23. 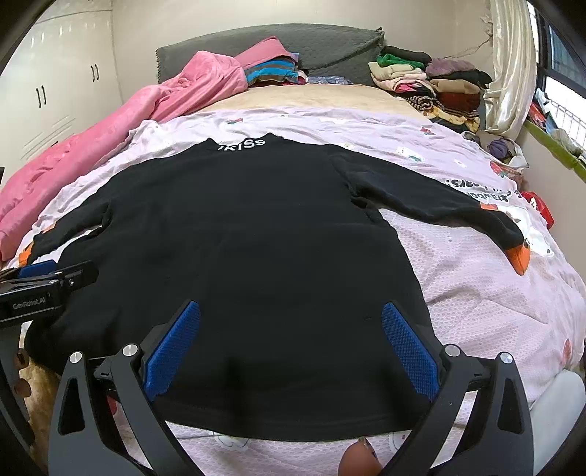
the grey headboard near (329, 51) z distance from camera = 142.8cm
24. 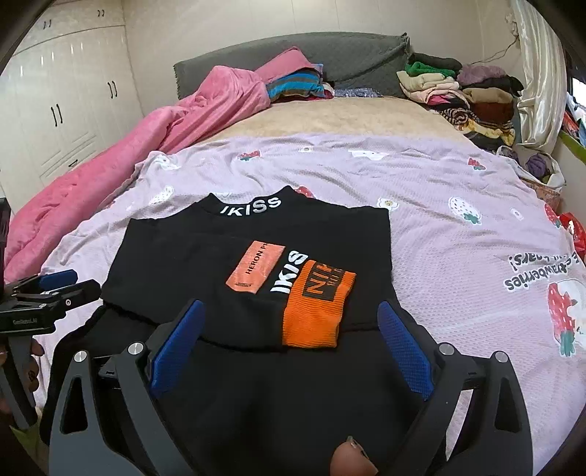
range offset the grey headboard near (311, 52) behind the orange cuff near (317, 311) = 117.9cm
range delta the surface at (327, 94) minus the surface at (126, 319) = 112.9cm
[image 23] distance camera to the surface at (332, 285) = 18.4cm
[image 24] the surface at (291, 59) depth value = 129.1cm
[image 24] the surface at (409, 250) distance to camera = 24.9cm
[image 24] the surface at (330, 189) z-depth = 36.8cm
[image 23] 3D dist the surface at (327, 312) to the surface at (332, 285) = 2.5cm
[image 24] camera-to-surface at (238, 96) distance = 101.2cm
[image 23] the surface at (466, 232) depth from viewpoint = 22.5cm
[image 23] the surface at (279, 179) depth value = 31.7cm
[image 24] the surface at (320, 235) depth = 27.2cm
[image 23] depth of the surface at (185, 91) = 86.1cm
